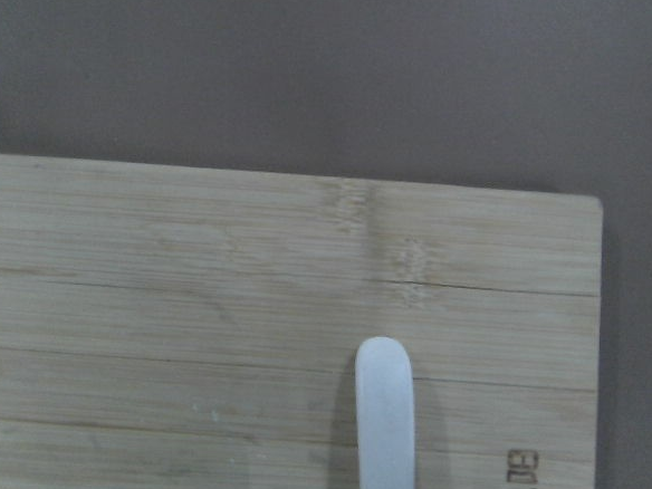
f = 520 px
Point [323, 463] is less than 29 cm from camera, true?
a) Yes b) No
a

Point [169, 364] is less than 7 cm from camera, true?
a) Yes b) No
b

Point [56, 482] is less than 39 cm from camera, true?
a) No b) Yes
b

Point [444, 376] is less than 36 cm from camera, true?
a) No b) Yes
b

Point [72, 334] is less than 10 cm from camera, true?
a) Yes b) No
b

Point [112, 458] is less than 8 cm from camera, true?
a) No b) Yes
a

